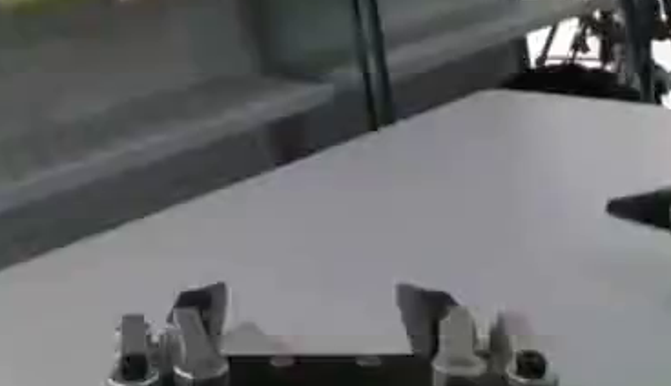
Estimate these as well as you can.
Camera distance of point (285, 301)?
39.7 cm

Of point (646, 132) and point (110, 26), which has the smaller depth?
point (646, 132)

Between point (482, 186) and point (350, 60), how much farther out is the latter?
72.6 cm

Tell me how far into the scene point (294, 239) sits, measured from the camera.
47.8 cm

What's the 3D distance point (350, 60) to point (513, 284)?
93.2 cm

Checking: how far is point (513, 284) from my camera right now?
37.4 cm

